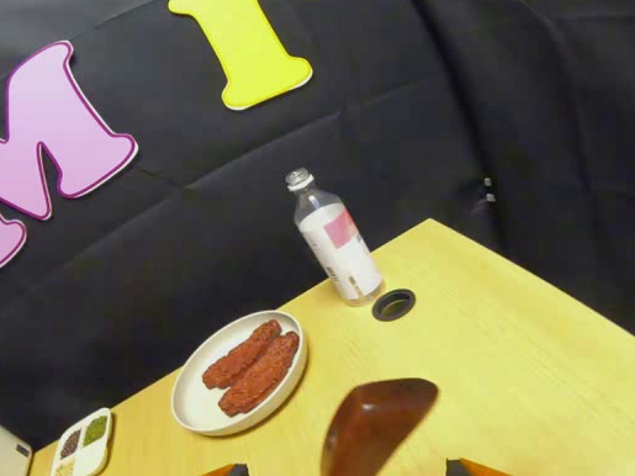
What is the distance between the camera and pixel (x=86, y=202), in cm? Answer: Roughly 58.3 cm
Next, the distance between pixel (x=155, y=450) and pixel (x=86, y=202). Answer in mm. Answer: Roughly 452 mm
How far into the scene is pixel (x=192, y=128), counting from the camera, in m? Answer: Roughly 0.617 m
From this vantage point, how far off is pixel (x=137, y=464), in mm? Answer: Roughly 413 mm
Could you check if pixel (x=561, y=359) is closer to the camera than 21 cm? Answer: No
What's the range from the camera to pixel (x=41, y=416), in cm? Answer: Roughly 60.5 cm
